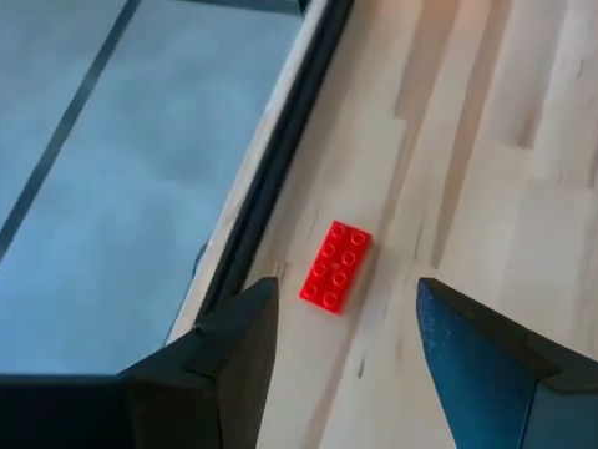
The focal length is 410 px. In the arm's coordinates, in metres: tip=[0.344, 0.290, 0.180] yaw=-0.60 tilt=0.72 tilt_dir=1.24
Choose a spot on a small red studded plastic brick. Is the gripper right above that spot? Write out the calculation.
Small red studded plastic brick: at (346, 242)
Going straight down, the gripper lands at: (395, 341)
Error right in the image: about -0.030 m
Error up in the image: about 0.069 m
Image right, in the arm's axes = (cos(yaw), sin(yaw)) = (cos(-0.60), sin(-0.60)) = (0.825, -0.565)
Image up, in the arm's axes = (-sin(yaw), cos(yaw)) = (0.565, 0.825)
Move = error right * image right + error up * image up = -0.030 * (0.825, -0.565) + 0.069 * (0.565, 0.825) = (0.014, 0.074) m
New position = tip + move = (0.344, 0.290) + (0.014, 0.074) = (0.358, 0.364) m
Distance to move = sqrt(0.014^2 + 0.074^2) = 0.075 m
Lined up (within 0.02 m)? 0.075 >= 0.02, so no
